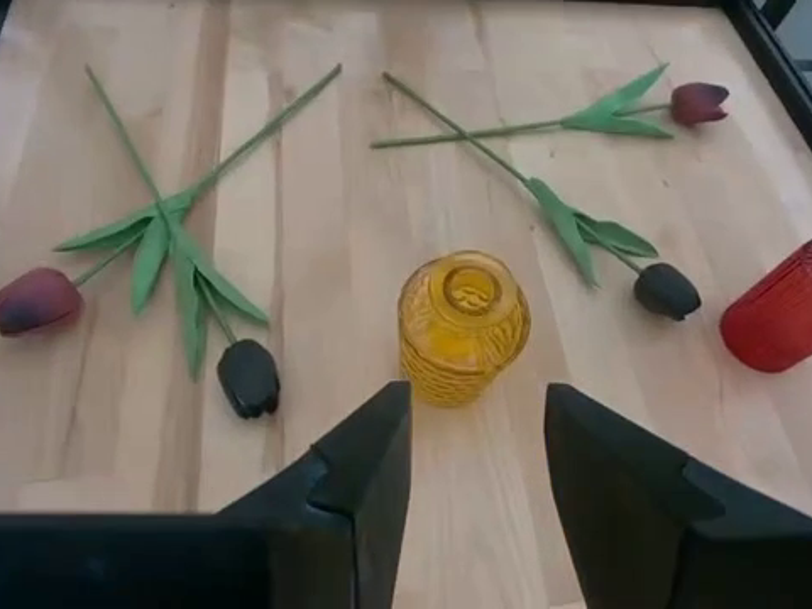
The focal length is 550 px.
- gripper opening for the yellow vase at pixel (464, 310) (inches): 2.7
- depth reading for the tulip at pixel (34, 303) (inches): 12.4
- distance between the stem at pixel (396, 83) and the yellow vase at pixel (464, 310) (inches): 11.7
